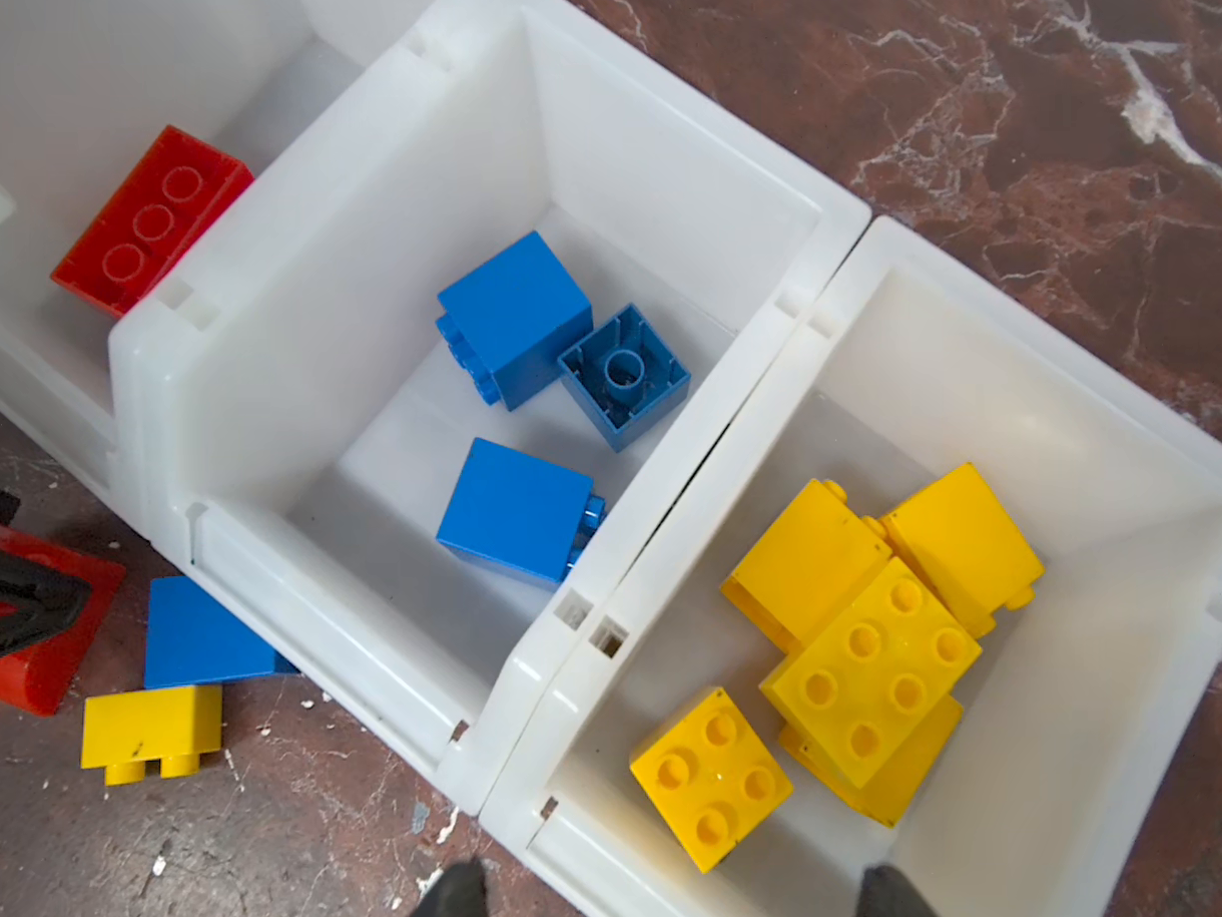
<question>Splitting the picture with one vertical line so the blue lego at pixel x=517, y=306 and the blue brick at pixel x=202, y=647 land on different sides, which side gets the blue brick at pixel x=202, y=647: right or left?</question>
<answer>Left.</answer>
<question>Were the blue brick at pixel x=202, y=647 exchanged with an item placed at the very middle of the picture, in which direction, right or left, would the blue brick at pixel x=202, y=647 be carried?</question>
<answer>Right.</answer>
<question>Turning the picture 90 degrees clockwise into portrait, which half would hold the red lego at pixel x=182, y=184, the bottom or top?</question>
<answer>Top.</answer>
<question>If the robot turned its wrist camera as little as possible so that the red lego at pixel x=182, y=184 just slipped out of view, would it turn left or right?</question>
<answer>Right.</answer>
